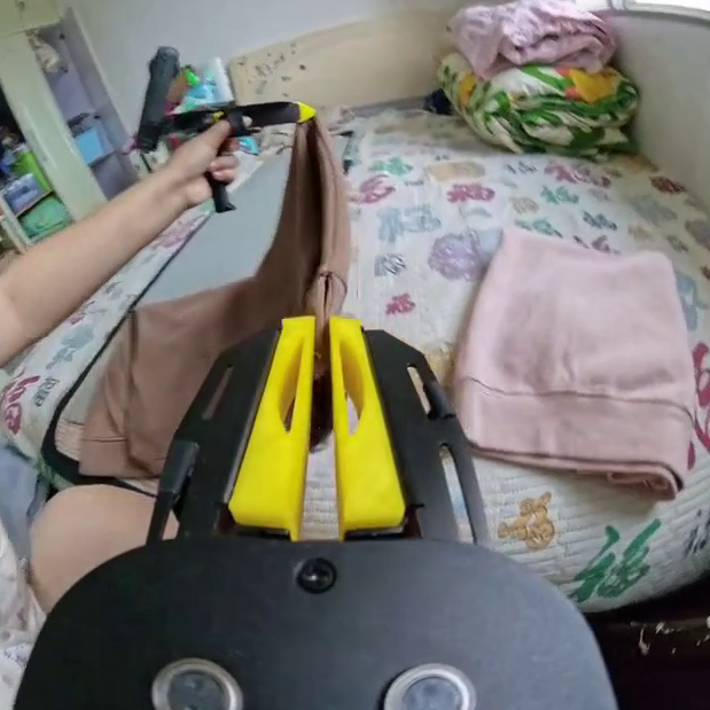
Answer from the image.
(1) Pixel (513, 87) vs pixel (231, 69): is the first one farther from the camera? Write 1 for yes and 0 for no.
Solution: 0
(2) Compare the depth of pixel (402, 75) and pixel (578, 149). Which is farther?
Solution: pixel (402, 75)
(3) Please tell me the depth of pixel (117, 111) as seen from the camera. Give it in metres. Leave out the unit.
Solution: 2.17
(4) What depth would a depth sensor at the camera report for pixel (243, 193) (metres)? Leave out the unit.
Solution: 1.28
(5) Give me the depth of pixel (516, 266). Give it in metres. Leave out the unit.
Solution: 0.55
